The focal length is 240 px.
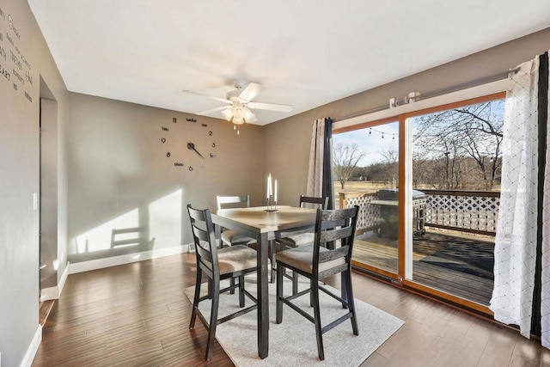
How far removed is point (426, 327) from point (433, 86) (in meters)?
2.36

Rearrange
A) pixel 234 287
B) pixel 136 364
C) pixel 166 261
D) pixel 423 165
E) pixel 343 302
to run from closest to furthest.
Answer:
1. pixel 136 364
2. pixel 343 302
3. pixel 234 287
4. pixel 423 165
5. pixel 166 261

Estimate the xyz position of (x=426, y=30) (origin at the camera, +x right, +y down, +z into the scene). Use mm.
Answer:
(1225, -1236, 1924)

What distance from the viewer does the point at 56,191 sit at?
8.55ft

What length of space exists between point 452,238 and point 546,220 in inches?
52.1

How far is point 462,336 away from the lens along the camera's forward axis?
76.7 inches

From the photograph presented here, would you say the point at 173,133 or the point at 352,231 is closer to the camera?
the point at 352,231

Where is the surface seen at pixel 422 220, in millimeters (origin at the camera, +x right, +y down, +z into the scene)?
(1880, 471, 3039)

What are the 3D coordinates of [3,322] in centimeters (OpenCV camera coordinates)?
(-146, 75, 128)

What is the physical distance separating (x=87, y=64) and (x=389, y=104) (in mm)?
3380

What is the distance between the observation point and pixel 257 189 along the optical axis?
16.6 ft

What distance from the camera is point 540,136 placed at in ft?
6.19

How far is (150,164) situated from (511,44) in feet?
14.8

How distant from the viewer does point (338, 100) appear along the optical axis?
11.7 feet

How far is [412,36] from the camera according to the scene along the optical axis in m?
2.00

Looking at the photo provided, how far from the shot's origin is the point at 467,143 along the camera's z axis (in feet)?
8.42

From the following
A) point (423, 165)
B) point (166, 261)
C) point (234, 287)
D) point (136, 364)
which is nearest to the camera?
point (136, 364)

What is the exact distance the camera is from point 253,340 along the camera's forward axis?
1.88m

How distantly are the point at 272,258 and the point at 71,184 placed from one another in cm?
291

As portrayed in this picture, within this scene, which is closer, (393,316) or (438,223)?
(393,316)

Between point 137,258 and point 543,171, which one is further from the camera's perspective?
point 137,258

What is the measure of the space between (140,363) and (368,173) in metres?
3.17

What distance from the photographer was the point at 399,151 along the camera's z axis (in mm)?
2887
